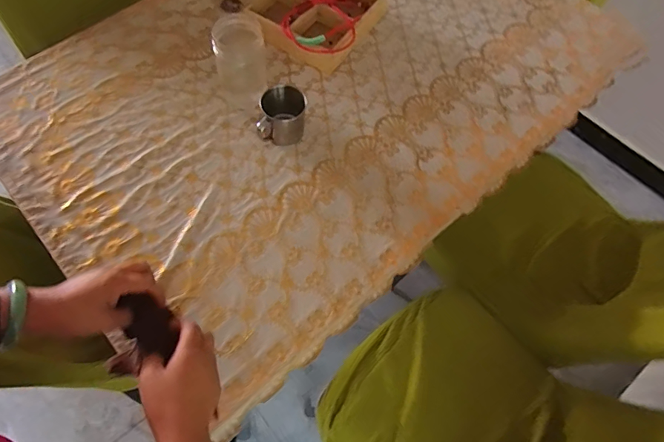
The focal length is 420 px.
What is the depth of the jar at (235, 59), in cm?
71.5
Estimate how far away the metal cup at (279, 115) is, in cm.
70.0
